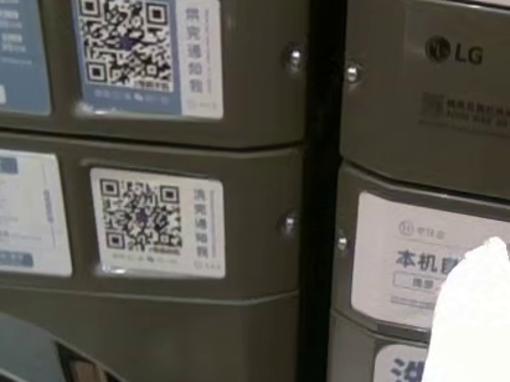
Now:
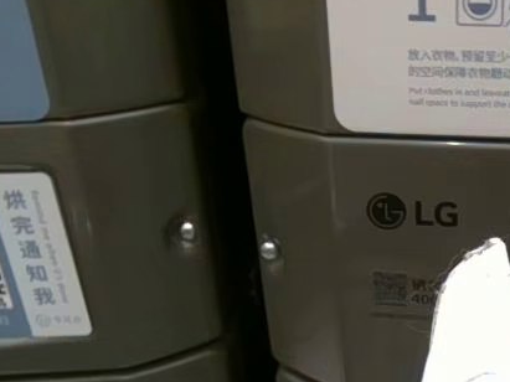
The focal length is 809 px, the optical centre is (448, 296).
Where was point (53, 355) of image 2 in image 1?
[192, 131]
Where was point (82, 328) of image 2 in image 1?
[216, 113]
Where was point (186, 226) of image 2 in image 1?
[295, 54]
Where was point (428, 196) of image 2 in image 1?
[466, 41]
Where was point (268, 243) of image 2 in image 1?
[352, 69]
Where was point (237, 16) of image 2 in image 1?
out of view
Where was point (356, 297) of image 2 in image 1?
[408, 107]
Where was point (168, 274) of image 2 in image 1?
[278, 85]
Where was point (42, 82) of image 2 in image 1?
out of view
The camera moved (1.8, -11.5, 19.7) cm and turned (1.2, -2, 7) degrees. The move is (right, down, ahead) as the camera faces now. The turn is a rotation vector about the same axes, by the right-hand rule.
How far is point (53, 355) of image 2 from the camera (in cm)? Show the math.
Same point in image 1: (192, 131)
Lens distortion: small
With the camera's turn undone = (192, 131) rotated by (-1.2, 2, -7) degrees = (207, 180)
Parallax in y = 180 - 355 = -175 px
Pixels from centre = 180 - 296 = -116 px
Depth = (focal length · move down - pixels from centre · move ahead) / parallax = (809 · (-11.5) - (-116) · 19.7) / (-175) = (-9303.5 - (-2285.2)) / (-175) = -7018.3 / (-175) = 40.1 cm
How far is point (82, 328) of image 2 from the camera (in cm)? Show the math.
Same point in image 1: (216, 113)
Lens distortion: small
With the camera's turn undone = (216, 113) rotated by (-1.2, 2, -7) degrees = (228, 160)
Parallax in y = 160 - 328 = -168 px
Pixels from centre = 160 - 296 = -136 px
Depth = (focal length · move down - pixels from centre · move ahead) / parallax = (809 · (-11.5) - (-136) · 19.7) / (-168) = (-9303.5 - (-2679.2)) / (-168) = -6624.3 / (-168) = 39.4 cm
